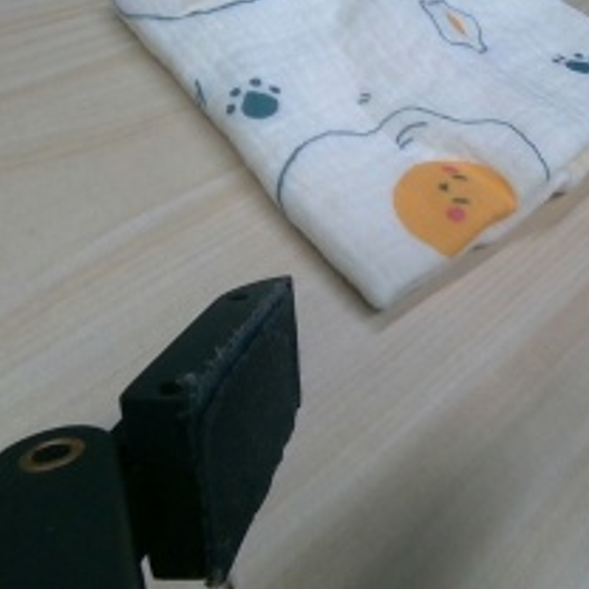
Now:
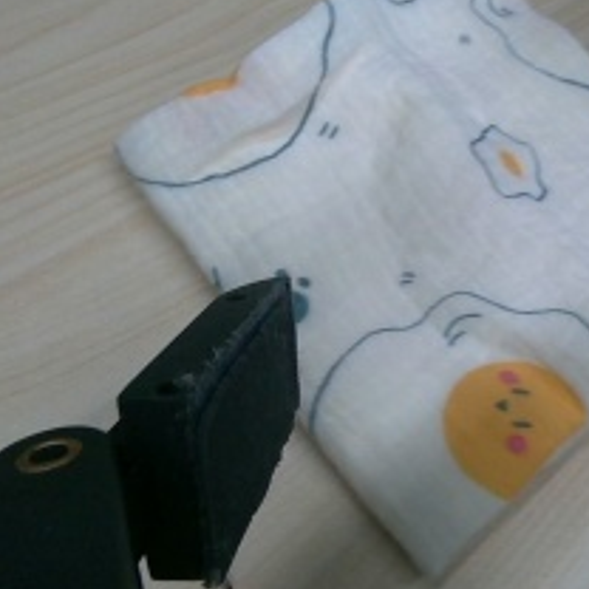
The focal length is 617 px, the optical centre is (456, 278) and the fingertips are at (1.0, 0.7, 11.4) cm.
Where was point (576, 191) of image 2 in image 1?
[513, 51]
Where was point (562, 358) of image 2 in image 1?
[496, 154]
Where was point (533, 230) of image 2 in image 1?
[473, 67]
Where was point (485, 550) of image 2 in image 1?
[429, 304]
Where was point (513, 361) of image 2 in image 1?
[455, 160]
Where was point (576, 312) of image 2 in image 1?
[509, 122]
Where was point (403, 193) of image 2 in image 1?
[362, 34]
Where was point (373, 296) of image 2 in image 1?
[335, 107]
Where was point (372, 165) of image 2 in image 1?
[335, 16]
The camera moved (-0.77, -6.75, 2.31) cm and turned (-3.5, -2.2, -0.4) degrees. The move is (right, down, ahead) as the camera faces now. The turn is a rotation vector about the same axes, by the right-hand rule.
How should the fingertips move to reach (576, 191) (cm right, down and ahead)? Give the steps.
Match in image 1: (513, 51)
Lens distortion: small
Corrected for the turn = (513, 51) rotated by (3.5, 2.2, 0.4) degrees = (540, 7)
Disparity in y = 7 − 191 = -184 px
Pixels from centre = 7 − 278 = -271 px
Depth = (focal length × move down − pixels from centre × move ahead) ÷ disparity = (617 × (-6.75) − (-271) × 2.31) ÷ (-184) = (-4164.75 − (-626.01)) ÷ (-184) = -3538.74 ÷ (-184) = 19.2 cm
Right of the camera = (x − centre x) × depth ÷ focal length = (576 − 456) × 19.2 ÷ 617 = 3.7 cm
Down from the camera = (y − centre y) × depth ÷ focal length = (191 − 278) × 19.2 ÷ 617 = -2.7 cm
Offset = (right, down, depth) − fingertips = (3.7, -2.7, 19.2) − (1.0, 0.7, 11.4) = (2.7, -3.4, 7.8) cm
Would the fingertips close on that exact spot? no
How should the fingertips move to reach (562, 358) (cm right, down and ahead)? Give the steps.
Match in image 1: (496, 154)
Lens distortion: small
Corrected for the turn = (496, 154) rotated by (3.5, 2.2, 0.4) degrees = (522, 114)
Disparity in y = 114 − 358 = -244 px
Pixels from centre = 114 − 278 = -164 px
Depth = (focal length × move down − pixels from centre × move ahead) ÷ disparity = (617 × (-6.75) − (-164) × 2.31) ÷ (-244) = (-4164.75 − (-378.84)) ÷ (-244) = -3785.91 ÷ (-244) = 15.5 cm
Right of the camera = (x − centre x) × depth ÷ focal length = (562 − 456) × 15.5 ÷ 617 = 2.7 cm
Down from the camera = (y − centre y) × depth ÷ focal length = (358 − 278) × 15.5 ÷ 617 = 2.0 cm
Offset = (right, down, depth) − fingertips = (2.7, 2.0, 15.5) − (1.0, 0.7, 11.4) = (1.7, 1.3, 4.1) cm
Would the fingertips close on that exact spot? no
